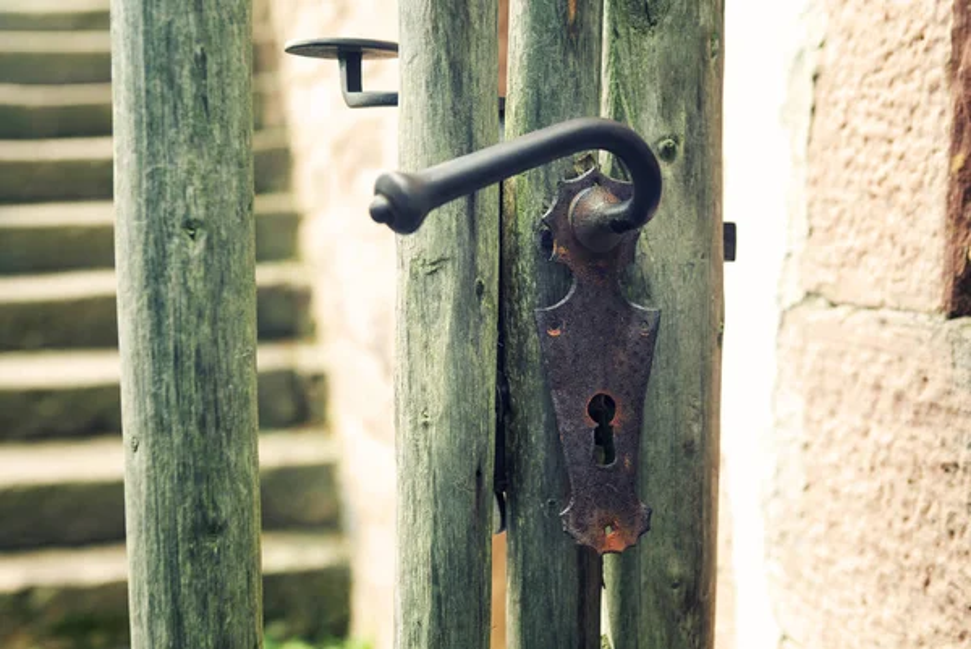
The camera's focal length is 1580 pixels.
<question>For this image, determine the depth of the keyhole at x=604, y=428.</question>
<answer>Roughly 84 centimeters</answer>
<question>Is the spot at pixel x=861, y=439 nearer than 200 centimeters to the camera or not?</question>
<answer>Yes</answer>
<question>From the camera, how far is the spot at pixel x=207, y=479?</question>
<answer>Roughly 82 centimeters</answer>
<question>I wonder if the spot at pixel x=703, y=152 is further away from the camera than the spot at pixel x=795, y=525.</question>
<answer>No</answer>
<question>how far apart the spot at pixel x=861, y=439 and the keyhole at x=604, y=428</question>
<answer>Roughly 19 centimeters</answer>
